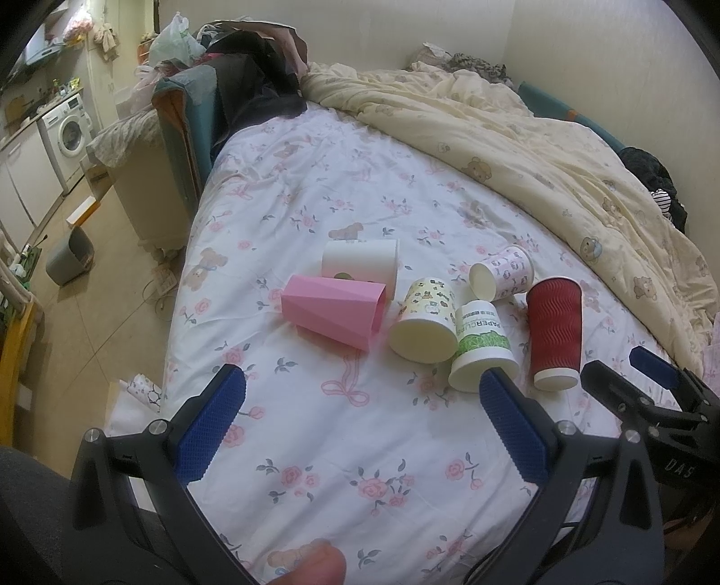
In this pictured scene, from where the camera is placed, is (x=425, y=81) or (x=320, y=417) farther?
(x=425, y=81)

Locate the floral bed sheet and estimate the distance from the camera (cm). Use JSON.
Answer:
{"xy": [315, 171], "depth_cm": 46.8}

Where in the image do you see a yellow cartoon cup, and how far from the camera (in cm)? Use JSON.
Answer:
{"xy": [425, 322], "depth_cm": 24.4}

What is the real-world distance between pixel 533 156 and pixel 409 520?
77.3 centimetres

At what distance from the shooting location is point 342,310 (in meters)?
0.250

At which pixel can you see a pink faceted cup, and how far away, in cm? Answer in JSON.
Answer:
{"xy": [335, 312], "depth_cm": 25.2}

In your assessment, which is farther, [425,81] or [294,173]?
[425,81]

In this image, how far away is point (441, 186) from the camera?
51.3cm

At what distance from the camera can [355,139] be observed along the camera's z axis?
58.9 centimetres

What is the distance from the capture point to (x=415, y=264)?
37.4cm

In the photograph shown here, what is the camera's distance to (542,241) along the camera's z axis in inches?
16.98

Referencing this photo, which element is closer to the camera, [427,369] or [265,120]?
[427,369]

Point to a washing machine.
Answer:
(68, 131)

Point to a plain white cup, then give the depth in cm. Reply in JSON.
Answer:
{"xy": [360, 266], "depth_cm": 28.9}

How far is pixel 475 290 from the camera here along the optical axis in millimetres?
348

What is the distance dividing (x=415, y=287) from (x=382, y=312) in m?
0.046

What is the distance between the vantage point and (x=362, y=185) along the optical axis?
47.1cm

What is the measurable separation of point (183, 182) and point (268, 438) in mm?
495

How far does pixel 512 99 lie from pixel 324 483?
1.517m

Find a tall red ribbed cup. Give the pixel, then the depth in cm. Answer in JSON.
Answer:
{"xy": [554, 333], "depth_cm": 27.0}

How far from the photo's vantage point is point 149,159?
51.5cm

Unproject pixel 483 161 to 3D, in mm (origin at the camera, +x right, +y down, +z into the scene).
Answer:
(257, -269, 499)

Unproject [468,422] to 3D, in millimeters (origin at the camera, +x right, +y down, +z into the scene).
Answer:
(109, 137, 246)
